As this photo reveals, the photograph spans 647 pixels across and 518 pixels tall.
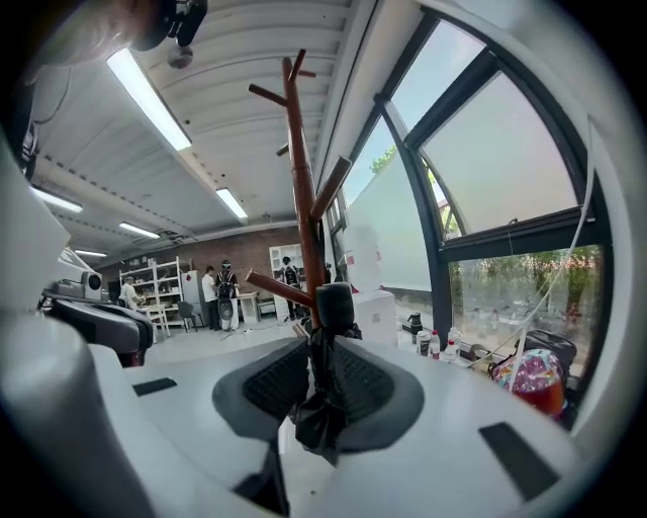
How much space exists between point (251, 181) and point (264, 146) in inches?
35.08

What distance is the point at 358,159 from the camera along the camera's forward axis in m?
1.873

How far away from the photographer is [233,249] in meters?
3.801

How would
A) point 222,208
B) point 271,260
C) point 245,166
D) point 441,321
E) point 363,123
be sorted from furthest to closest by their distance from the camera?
point 271,260 > point 222,208 > point 245,166 > point 363,123 > point 441,321

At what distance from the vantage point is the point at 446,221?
2.839 ft

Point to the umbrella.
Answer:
(327, 374)

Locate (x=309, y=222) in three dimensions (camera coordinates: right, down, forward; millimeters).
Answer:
(-20, -52, 206)

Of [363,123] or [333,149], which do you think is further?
[333,149]

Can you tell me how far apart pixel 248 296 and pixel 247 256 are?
108.3 centimetres

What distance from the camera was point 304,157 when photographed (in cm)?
22.3

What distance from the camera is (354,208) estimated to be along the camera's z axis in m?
2.248

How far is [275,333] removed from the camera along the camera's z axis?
2.605 m

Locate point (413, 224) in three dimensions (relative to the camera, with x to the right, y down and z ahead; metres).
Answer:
(0.743, -0.298, 1.142)

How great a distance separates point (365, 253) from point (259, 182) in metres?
2.529

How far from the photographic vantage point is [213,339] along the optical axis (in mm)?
2314

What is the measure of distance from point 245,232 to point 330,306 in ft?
14.402

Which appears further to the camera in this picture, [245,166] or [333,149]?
[245,166]

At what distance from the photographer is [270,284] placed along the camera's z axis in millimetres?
175
